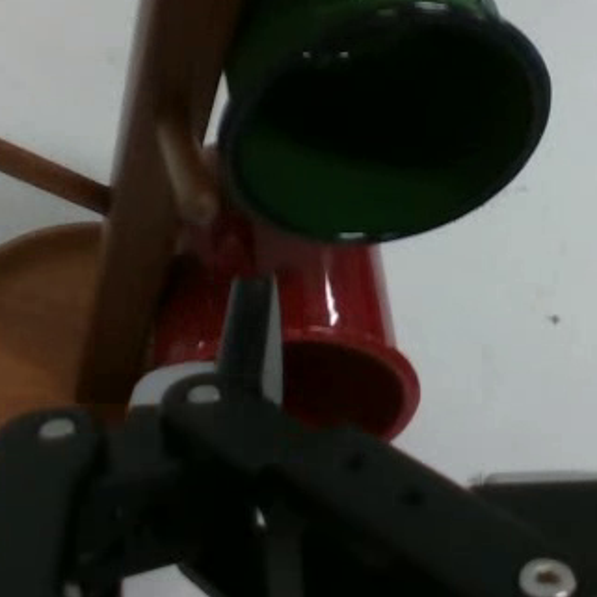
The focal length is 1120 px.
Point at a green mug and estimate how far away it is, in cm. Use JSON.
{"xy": [389, 101], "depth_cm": 35.3}
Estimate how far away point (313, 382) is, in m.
0.431
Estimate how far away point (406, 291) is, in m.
0.532
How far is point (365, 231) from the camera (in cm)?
31.8
